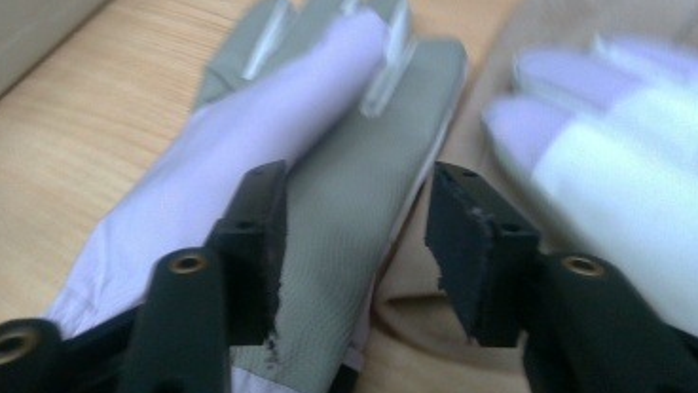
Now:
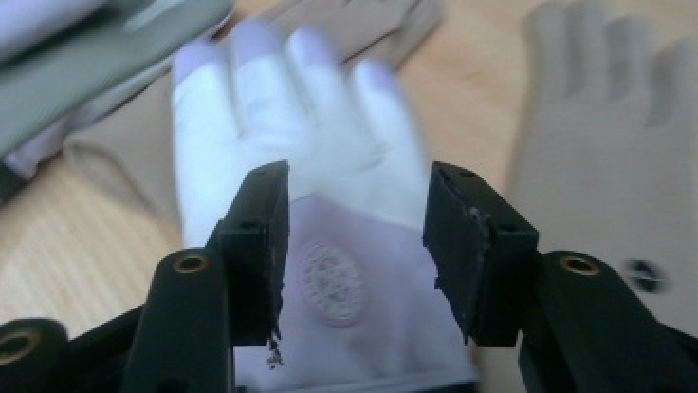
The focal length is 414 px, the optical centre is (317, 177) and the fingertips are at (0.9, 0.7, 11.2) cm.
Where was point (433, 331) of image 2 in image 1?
out of view
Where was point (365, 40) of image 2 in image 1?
[679, 30]
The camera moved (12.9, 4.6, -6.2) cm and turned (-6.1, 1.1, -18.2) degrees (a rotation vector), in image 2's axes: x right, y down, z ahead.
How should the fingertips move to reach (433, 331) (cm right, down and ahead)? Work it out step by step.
In image 1: out of view, so can't triangulate
Depth by eye ≈ 12.4 cm
Right of the camera = (x − centre x) × depth ÷ focal length = (433 − 317) × 12.4 ÷ 414 = 3.5 cm
Down from the camera = (y − centre y) × depth ÷ focal length = (331 − 177) × 12.4 ÷ 414 = 4.6 cm
From the fingertips = (right, down, depth) − fingertips = (3.5, 4.6, 12.4) − (0.9, 0.7, 11.2) = (2.6, 3.9, 1.2) cm
Between the fingers? no
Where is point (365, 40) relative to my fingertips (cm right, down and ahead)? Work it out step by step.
In image 1: (679, 30)
Lens distortion: small
Without the rotation = (679, 30) rotated by (6.1, -1.1, 18.2) degrees = (710, 105)
Shift in x = 710 − 365 = 345 px
Pixels from centre = 710 − 317 = 393 px
Depth = (focal length × move right − pixels from centre × move ahead) ÷ shift = (414 × 12.9 − 393 × (-6.2)) ÷ 345 = (5340.6 − (-2436.6)) ÷ 345 = 7777.2 ÷ 345 = 22.5 cm
Right of the camera = (x − centre x) × depth ÷ focal length = (365 − 317) × 22.5 ÷ 414 = 2.6 cm
Down from the camera = (y − centre y) × depth ÷ focal length = (40 − 177) × 22.5 ÷ 414 = -7.4 cm
From the fingertips = (right, down, depth) − fingertips = (2.6, -7.4, 22.5) − (0.9, 0.7, 11.2) = (1.7, -8.1, 11.3) cm
Between the fingers? no
